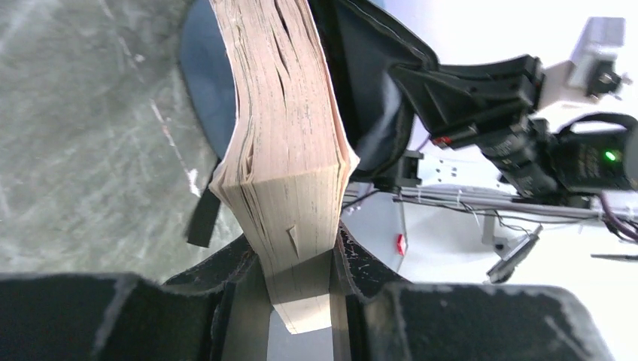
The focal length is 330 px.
The surface at (450, 35) and the surface at (539, 342): distance?
A: 331 cm
B: 165 cm
C: 82 cm
D: 41 cm
Answer:
C
quick check: the surface at (296, 213) or the surface at (450, 35) closer to cam?
A: the surface at (450, 35)
B: the surface at (296, 213)
Answer:
B
How far away does the surface at (607, 308) sit from the point where this was shot?
A: 109 cm
B: 73 cm
Answer:
A
How far is the surface at (306, 68) from where the picture was taken?
A: 10 cm
B: 5 cm
Answer:
A
